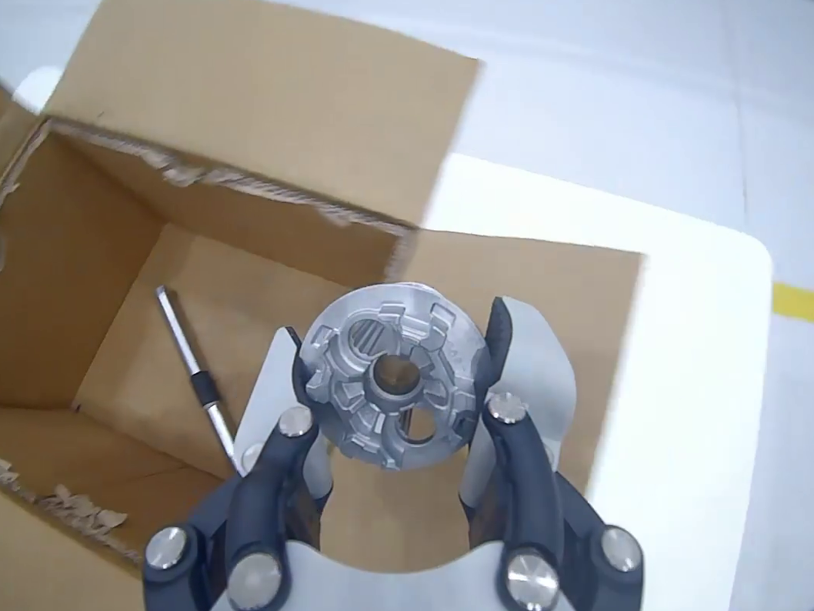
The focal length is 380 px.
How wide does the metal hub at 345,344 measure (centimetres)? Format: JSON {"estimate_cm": 5.1}
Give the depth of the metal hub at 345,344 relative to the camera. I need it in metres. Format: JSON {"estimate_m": 0.113}
